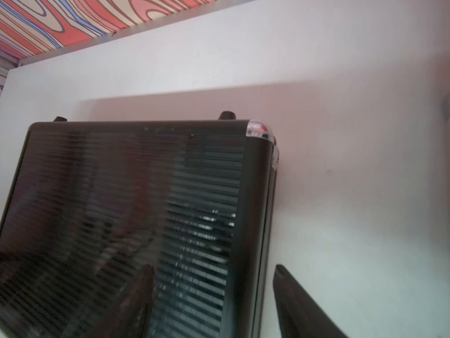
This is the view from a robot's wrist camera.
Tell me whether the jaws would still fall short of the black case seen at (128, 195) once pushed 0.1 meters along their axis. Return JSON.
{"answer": false}
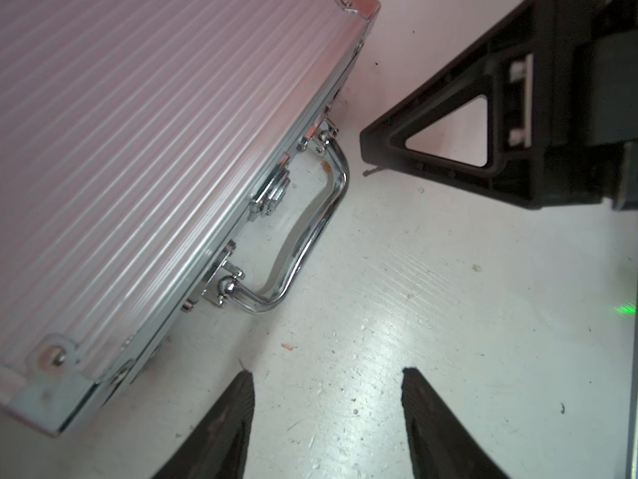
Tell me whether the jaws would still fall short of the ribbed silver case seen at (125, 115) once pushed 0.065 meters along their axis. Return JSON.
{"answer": false}
